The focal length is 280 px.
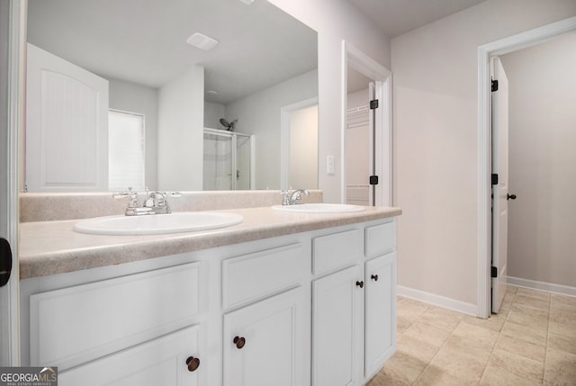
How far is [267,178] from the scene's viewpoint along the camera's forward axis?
66.1 inches

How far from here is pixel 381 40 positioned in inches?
99.7

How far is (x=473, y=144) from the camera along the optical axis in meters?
2.19

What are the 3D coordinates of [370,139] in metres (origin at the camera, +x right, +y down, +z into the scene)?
(0.81, -0.52, 2.72)

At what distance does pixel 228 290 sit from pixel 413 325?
185 centimetres

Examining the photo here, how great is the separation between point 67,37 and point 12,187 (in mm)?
906

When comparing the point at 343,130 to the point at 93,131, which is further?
the point at 343,130

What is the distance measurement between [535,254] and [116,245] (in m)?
3.53

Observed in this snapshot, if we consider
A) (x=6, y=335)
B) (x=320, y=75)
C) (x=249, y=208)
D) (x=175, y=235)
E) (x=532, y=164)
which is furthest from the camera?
(x=532, y=164)

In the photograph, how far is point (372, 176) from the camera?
2666 mm

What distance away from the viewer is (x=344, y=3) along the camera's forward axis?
207cm

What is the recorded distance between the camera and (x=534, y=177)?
106 inches

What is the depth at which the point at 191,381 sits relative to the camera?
2.22 feet

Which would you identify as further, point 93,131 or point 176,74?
point 176,74

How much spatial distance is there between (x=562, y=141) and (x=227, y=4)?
3.10m

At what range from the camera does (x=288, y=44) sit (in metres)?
1.71

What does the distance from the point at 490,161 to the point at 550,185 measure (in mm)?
1016

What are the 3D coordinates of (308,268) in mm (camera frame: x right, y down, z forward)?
(74, 276, 1012)

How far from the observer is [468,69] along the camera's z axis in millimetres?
2221

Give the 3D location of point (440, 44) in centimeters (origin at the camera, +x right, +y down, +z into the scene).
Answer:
(131, -127, 238)

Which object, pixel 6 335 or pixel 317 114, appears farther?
pixel 317 114

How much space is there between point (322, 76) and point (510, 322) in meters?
2.28

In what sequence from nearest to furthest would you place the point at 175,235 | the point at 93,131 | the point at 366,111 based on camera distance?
the point at 175,235 → the point at 93,131 → the point at 366,111
